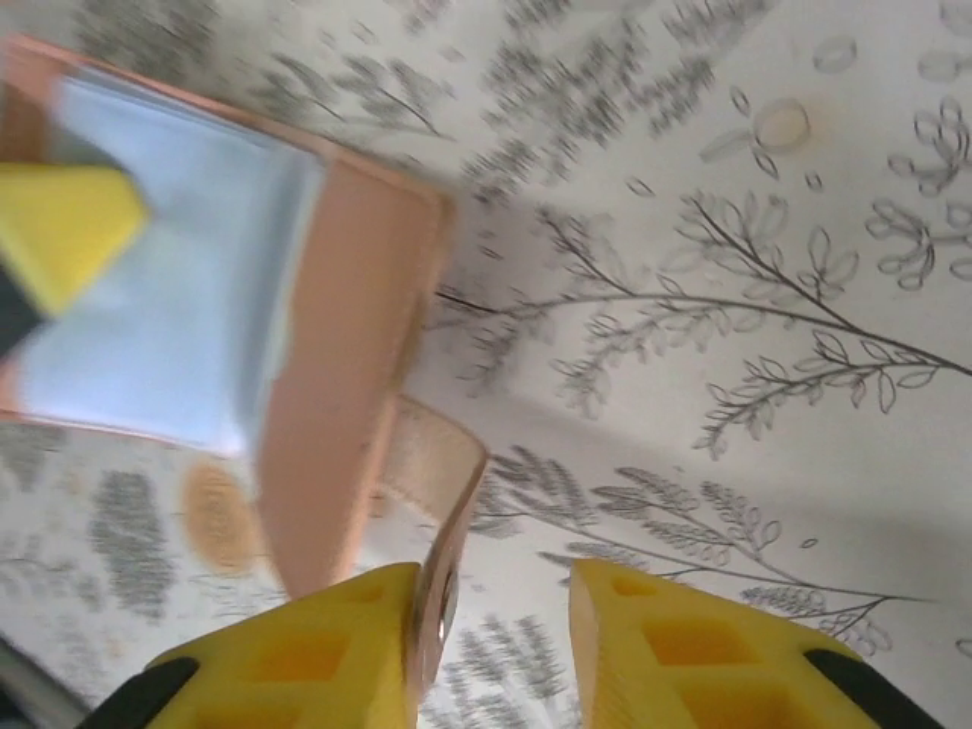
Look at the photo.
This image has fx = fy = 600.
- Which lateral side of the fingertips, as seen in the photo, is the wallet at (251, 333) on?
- Left
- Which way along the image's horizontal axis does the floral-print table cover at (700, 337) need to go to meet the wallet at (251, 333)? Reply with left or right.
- Left
